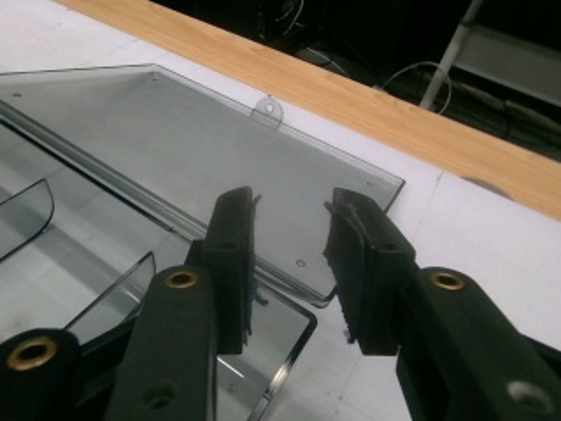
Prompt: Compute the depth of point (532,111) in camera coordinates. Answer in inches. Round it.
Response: Around 66 inches.

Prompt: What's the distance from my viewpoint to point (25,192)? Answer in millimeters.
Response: Around 142 millimeters.

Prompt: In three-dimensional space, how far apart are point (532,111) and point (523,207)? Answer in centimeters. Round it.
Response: Around 178 centimeters.

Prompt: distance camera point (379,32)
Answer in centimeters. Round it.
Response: Around 145 centimeters.

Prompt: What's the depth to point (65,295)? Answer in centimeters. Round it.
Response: Around 14 centimeters.

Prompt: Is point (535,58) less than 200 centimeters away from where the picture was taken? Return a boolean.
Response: True

